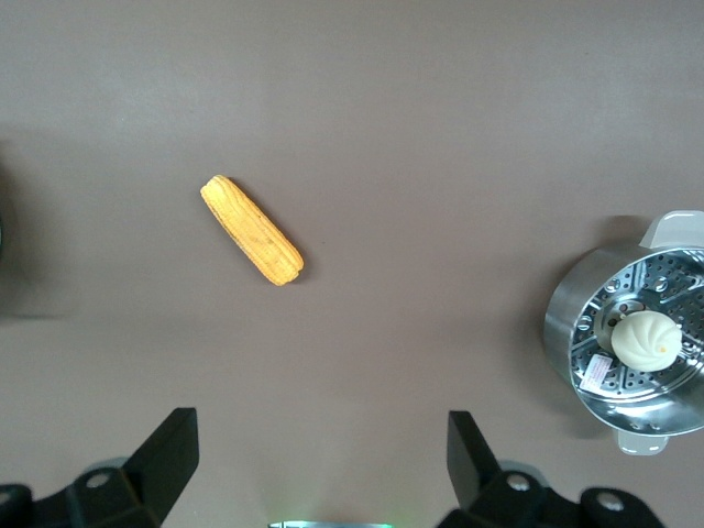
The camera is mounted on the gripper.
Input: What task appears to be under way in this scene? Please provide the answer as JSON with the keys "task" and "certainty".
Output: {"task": "possibly picking up food items and placing them in a metal pot", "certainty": "low"}
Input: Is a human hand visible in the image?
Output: No, none is visible.
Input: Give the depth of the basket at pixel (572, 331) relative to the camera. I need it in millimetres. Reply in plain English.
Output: The range from the camera to the basket at pixel (572, 331) is 490 mm.
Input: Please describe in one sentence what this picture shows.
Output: The picture shows a plain greyish surface seen from above, with a yellow ear of corn, a metal steamer-like pot holding a white bun-like item, and dark gripper fingers at the lower edge.
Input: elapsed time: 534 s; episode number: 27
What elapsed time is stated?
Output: The stated elapsed time is 534 s.
